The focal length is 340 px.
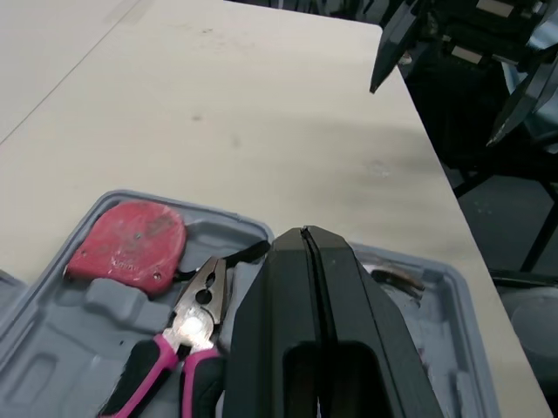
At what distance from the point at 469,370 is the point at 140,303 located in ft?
0.629

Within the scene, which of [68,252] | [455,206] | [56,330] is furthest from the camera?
[455,206]

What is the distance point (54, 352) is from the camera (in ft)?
0.557

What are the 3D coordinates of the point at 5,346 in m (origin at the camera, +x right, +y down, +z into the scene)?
(-0.135, 0.067, 0.166)

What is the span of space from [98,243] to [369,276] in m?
0.185

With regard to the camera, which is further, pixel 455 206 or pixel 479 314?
pixel 455 206

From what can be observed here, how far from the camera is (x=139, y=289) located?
0.636 feet

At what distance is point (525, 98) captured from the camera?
214 mm

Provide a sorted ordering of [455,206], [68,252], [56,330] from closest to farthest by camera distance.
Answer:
1. [56,330]
2. [68,252]
3. [455,206]

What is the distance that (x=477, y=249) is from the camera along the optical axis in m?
0.266

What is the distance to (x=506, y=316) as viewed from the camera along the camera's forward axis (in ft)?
0.737

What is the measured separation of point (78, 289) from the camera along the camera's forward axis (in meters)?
0.192

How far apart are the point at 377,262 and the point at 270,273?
16.7 centimetres

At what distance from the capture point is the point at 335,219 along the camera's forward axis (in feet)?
0.877

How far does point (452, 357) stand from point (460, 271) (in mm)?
74

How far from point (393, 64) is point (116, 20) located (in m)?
0.433

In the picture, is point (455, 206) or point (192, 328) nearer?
point (192, 328)

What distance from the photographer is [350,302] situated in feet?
0.212

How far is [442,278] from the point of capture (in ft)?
0.742

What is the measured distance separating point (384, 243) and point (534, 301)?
190mm

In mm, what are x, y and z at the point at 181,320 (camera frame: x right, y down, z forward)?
(-52, 59, 183)

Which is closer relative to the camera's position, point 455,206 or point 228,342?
point 228,342

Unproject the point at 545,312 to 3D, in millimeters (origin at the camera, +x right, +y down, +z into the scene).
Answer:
(250, 94, 308)
